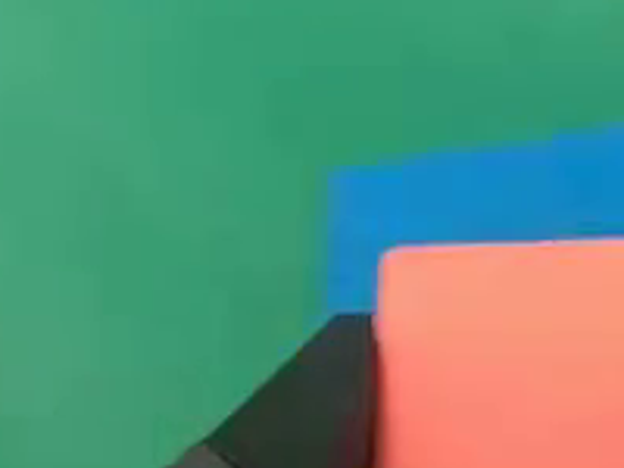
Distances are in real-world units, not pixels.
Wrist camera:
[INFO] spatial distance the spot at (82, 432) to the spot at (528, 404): 7.5 centimetres
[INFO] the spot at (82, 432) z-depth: 14.2 centimetres
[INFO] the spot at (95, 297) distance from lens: 15.7 centimetres
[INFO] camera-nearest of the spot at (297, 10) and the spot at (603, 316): the spot at (603, 316)
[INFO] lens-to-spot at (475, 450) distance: 8.6 centimetres
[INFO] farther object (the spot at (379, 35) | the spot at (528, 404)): the spot at (379, 35)
